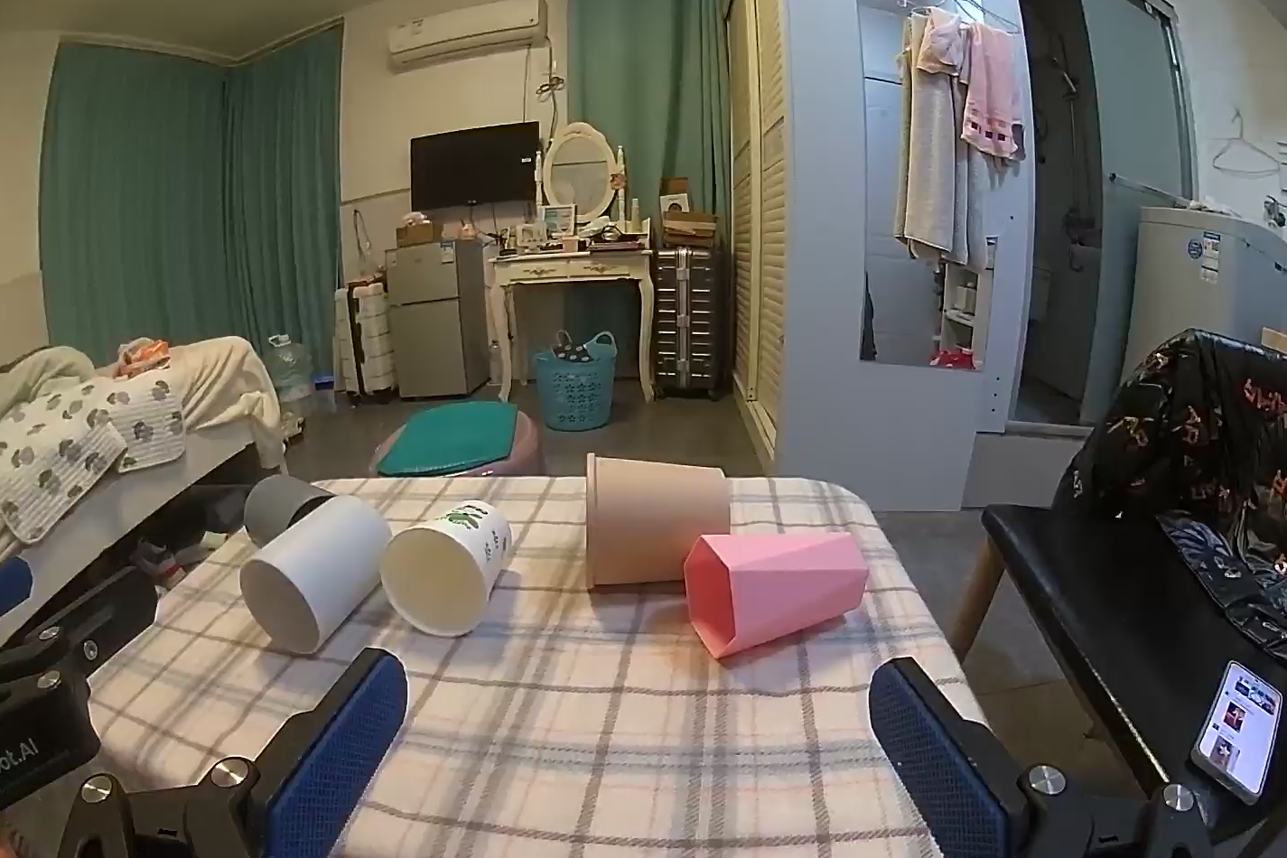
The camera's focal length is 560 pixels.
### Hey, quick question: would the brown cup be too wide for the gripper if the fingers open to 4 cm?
Yes

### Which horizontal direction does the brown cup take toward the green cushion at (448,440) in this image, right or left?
Left

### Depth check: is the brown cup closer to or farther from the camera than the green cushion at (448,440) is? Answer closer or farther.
Closer

